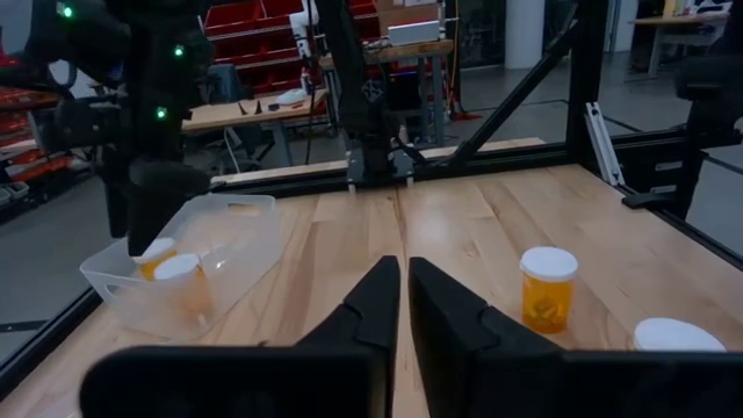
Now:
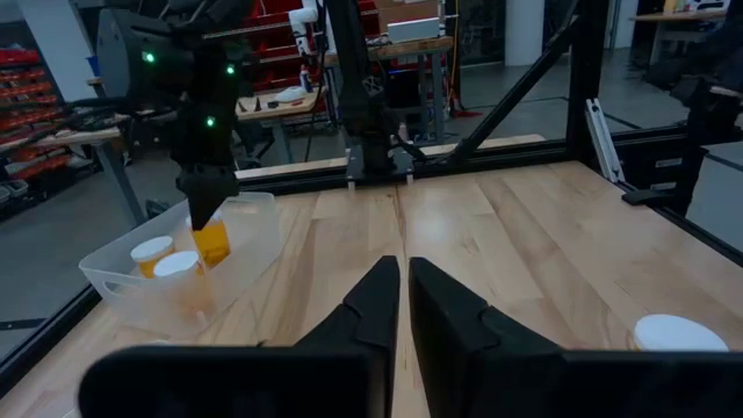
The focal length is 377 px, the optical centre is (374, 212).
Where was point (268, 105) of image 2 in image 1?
[269, 107]
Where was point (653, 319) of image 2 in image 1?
[652, 323]
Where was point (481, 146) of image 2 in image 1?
[481, 149]
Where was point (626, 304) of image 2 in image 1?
[626, 308]
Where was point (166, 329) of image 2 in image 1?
[167, 331]
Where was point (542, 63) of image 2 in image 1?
[543, 66]
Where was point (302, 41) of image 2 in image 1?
[303, 43]
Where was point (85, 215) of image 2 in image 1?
[85, 217]
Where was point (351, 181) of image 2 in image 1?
[351, 184]
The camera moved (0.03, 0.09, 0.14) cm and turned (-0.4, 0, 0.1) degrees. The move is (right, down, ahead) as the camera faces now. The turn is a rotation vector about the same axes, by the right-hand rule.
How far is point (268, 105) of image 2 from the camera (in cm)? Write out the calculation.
In image 1: (269, 107)
Lens distortion: small
Without the rotation = (269, 107) rotated by (0.4, 0, -0.1) degrees = (269, 104)
Shift in x = 269 - 268 = 1 px, too small to triangulate
Depth ≈ 225.4 cm
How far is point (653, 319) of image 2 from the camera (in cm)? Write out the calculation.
In image 1: (652, 323)
Lens distortion: small
Without the rotation = (652, 323) rotated by (0.4, 0, -0.1) degrees = (652, 320)
Shift in x = 652 - 653 = -1 px, too small to triangulate
Depth ≈ 24.4 cm
